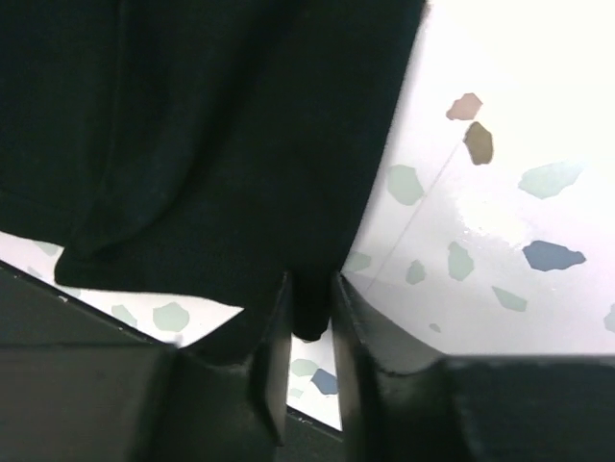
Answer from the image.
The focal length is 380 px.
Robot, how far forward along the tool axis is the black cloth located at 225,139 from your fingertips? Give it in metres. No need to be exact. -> 0.03 m
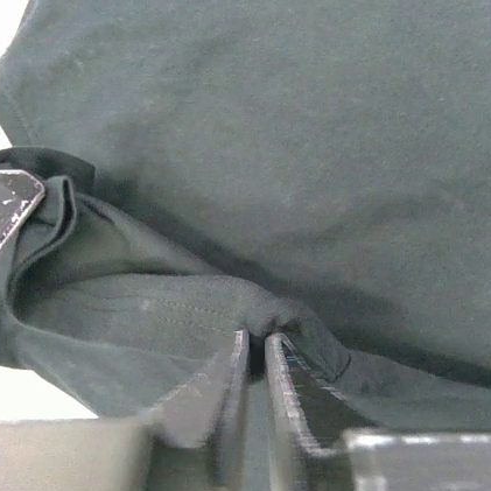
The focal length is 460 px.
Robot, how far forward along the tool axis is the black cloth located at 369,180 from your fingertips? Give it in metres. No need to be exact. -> 0.07 m
